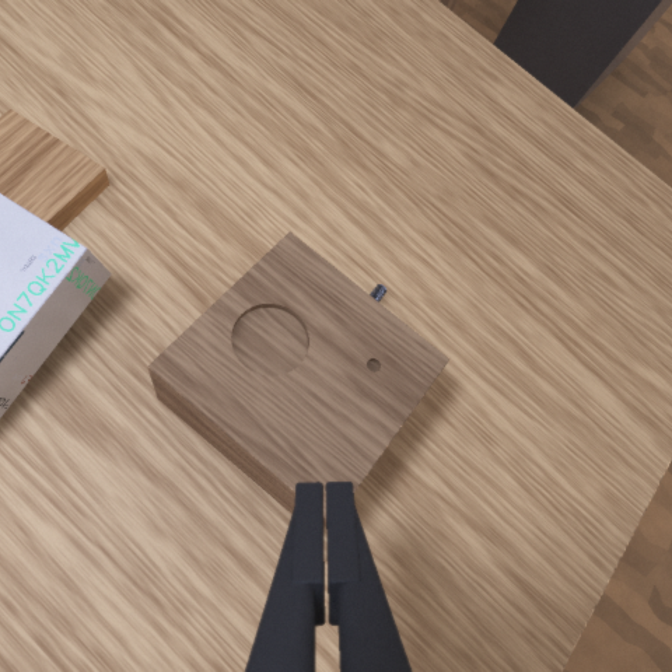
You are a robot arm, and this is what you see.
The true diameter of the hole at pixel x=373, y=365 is 7 mm.
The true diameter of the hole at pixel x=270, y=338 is 37 mm.
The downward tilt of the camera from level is 64 deg.
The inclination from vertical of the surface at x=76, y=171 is 90 deg.
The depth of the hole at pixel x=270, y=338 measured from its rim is 5 mm.
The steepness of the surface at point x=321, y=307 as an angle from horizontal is 0 deg.
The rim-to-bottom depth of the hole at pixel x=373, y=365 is 4 mm.
